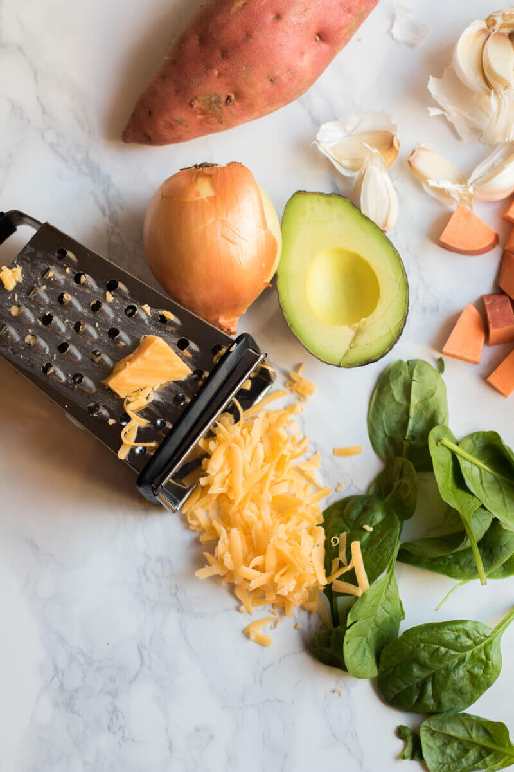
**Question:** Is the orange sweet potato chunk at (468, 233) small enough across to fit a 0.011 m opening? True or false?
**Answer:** False.

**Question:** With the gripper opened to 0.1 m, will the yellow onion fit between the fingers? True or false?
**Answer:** True.

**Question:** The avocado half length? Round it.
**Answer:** 0.11 m.

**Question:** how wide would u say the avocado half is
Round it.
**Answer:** 0.07 m.

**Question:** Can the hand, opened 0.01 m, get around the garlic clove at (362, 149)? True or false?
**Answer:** False.

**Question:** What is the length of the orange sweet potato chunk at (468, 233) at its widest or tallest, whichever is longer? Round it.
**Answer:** 0.04 m.

